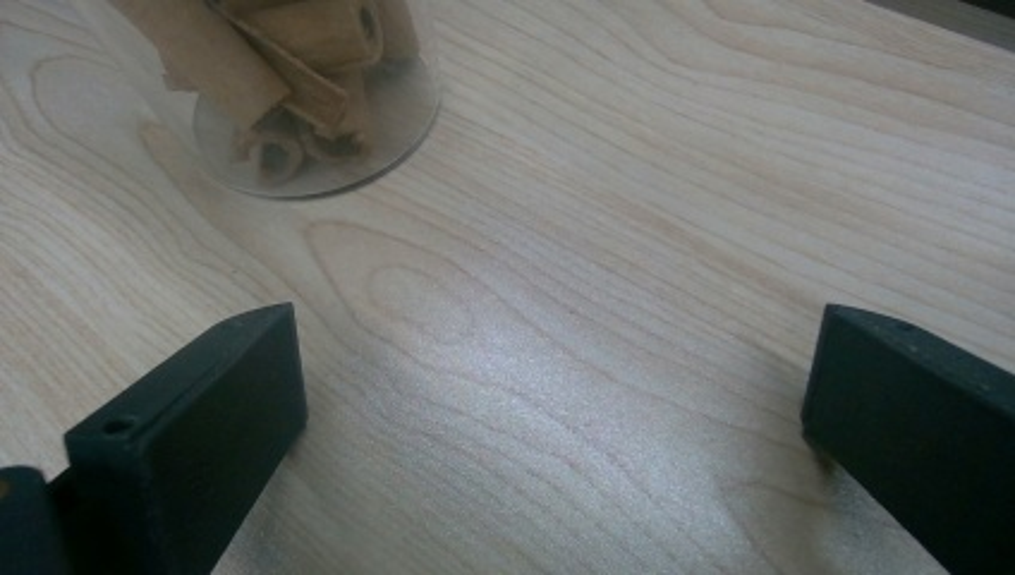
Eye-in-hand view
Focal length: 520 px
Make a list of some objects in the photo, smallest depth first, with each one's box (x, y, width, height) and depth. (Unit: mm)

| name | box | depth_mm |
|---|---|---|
| brown cinnamon stick | [110, 0, 180, 129] | 88 |
| brown cinnamon stick | [163, 60, 33, 31] | 92 |
| clear plastic cup | [74, 0, 364, 196] | 97 |
| brown cinnamon stick | [223, 12, 124, 127] | 102 |
| brown cinnamon stick | [235, 113, 69, 74] | 106 |

